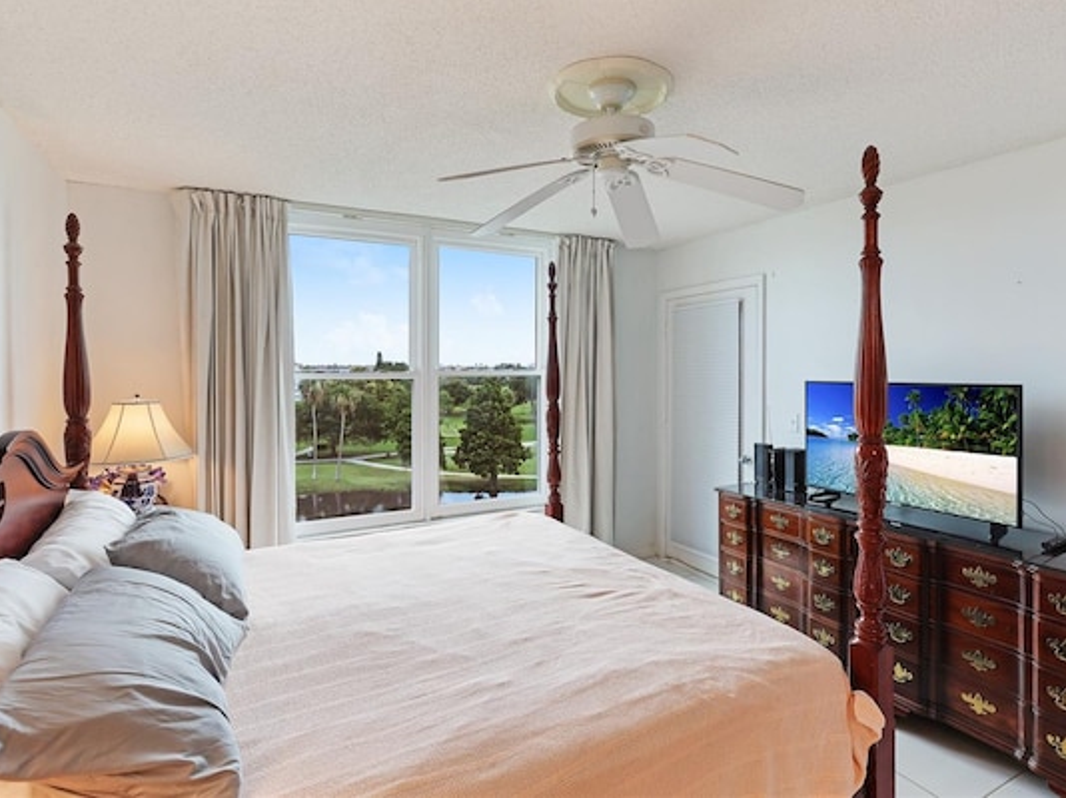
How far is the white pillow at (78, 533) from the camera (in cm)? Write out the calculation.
Edge pixels: (111, 495), (53, 578)
Physical span ≈ 29.6 cm
Span in the image = √((111 - 53)² + (578 - 495)²) = 101 px
Focal length ≈ 630 px
Depth = focal length · physical span / span in the image = 630 · 29.6 / 101 = 184.6 cm
